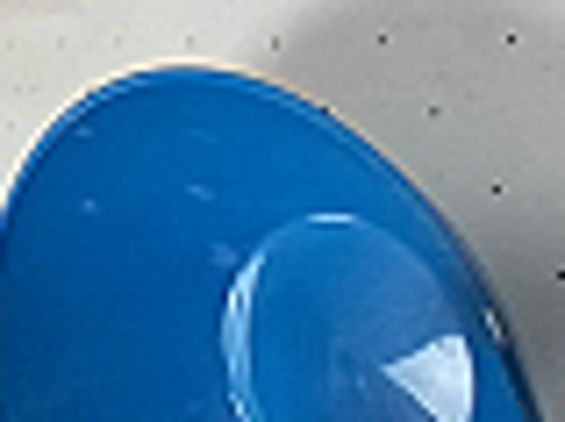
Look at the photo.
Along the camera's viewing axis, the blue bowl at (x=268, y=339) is nineteen centimetres out.
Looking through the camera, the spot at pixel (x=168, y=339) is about twenty centimetres away.
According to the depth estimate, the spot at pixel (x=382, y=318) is sixteen centimetres from the camera.
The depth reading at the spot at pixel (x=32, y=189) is seventeen centimetres.
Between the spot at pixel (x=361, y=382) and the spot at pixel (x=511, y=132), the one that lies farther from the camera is the spot at pixel (x=361, y=382).
